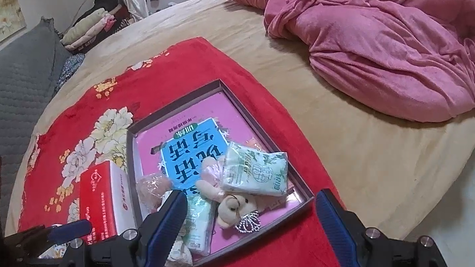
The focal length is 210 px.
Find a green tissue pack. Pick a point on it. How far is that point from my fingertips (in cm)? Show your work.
Where the fingertips would meet: at (254, 193), depth ≈ 12.9 cm
Green tissue pack: at (255, 172), depth ≈ 22.9 cm
Forward = object depth − fingertip depth = 22.9 − 12.9 = 10.0 cm
Right of the fingertips ≈ 0.2 cm
Down from the fingertips ≈ 0.4 cm
Straight-line distance = √(forward² + right² + down²) = √(10.0² + 0.2² + 0.4²) = 10.0 cm
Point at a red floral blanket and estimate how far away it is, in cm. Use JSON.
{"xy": [195, 63], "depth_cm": 54.4}
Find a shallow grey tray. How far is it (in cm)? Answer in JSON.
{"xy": [255, 122], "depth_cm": 32.1}
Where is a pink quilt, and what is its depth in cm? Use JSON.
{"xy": [371, 30], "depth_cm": 29.4}
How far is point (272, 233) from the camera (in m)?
0.228
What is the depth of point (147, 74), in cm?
56.4
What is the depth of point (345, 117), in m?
0.334
